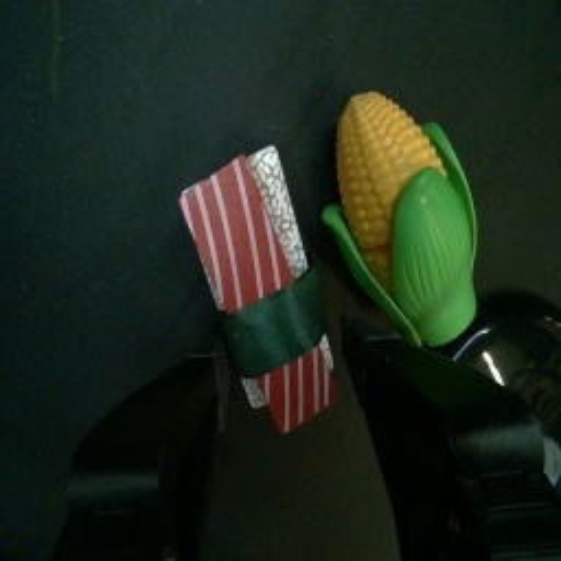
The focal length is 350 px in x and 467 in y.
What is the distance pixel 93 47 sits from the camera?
120 millimetres

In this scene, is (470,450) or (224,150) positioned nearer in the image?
(470,450)

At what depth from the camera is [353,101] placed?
125 millimetres

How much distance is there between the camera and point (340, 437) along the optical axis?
0.176m

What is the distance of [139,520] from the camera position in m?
0.068

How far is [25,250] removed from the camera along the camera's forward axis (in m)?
0.131

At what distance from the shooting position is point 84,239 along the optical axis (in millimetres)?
134

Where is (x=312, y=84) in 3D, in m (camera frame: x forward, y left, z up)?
(0.133, -0.012, 0.058)

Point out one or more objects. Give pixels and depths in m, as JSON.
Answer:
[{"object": "salmon sushi", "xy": [259, 285], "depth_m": 0.117}, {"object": "toy corn cob", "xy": [410, 220], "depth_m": 0.116}]

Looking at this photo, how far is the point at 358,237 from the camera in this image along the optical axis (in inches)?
5.12

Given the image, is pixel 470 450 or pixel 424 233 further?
pixel 424 233

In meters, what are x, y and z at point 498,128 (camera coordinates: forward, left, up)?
(0.151, -0.096, 0.052)

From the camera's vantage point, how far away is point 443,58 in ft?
0.460

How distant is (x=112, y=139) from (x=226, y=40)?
0.050m

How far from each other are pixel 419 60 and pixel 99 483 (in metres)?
0.152

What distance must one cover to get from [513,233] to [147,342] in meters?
0.175

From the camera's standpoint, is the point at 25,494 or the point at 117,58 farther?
the point at 25,494
